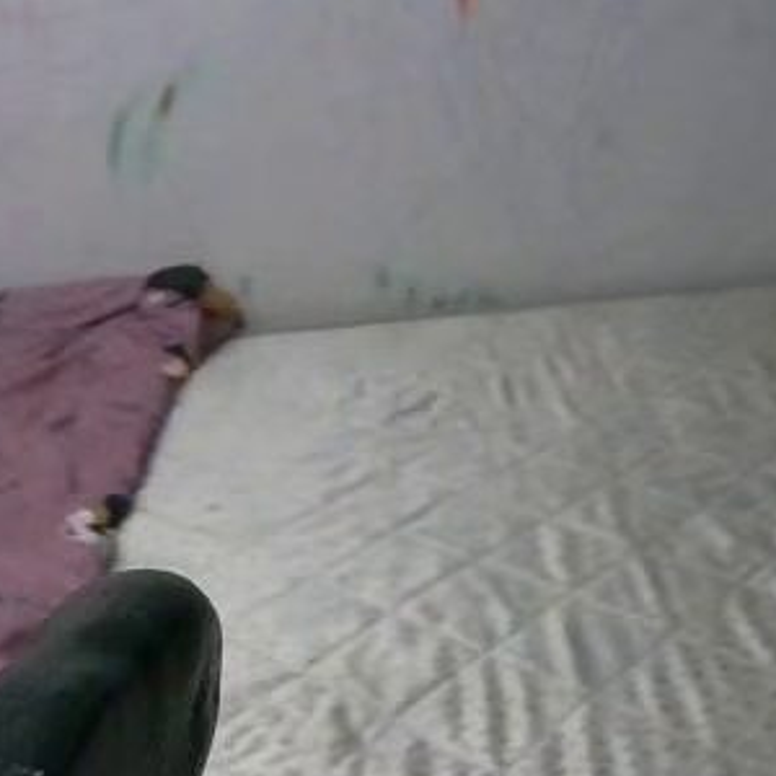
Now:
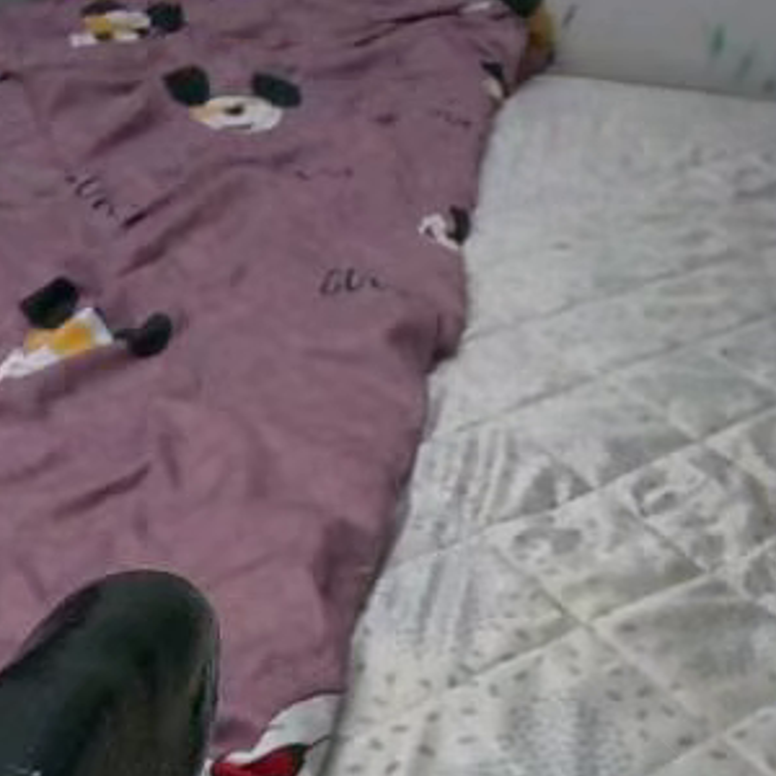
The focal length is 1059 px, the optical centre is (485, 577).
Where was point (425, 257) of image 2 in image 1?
[61, 556]
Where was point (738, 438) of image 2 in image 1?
[335, 663]
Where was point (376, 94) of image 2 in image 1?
[58, 400]
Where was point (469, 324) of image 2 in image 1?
hidden
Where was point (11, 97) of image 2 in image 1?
out of view
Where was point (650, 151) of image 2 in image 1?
[316, 392]
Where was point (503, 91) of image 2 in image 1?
[187, 367]
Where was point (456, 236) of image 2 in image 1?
[105, 525]
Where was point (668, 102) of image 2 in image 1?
[344, 339]
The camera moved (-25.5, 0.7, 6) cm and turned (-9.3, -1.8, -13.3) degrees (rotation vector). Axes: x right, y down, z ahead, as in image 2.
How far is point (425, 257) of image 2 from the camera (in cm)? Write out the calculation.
Same point in image 1: (61, 556)
Lens distortion: small
With the camera's turn undone = (61, 556) rotated by (9.3, 1.8, 13.3) degrees = (126, 290)
Parallax in x = 126 - 425 = -299 px
Pixels from centre = 126 - 485 = -359 px
Depth = (focal length * move right - pixels from centre * move ahead) / parallax = (1059 * (-25.5) - (-359) * 6) / (-299) = (-27004.5 - (-2154)) / (-299) = -24850.5 / (-299) = 83.1 cm
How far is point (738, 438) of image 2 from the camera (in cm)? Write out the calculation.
Same point in image 1: (335, 663)
Lens distortion: small
With the camera's turn undone = (335, 663) rotated by (9.3, 1.8, 13.3) degrees = (372, 459)
Parallax in x = 372 - 738 = -366 px
Pixels from centre = 372 - 485 = -113 px
Depth = (focal length * move right - pixels from centre * move ahead) / parallax = (1059 * (-25.5) - (-113) * 6) / (-366) = (-27004.5 - (-678)) / (-366) = -26326.5 / (-366) = 71.9 cm
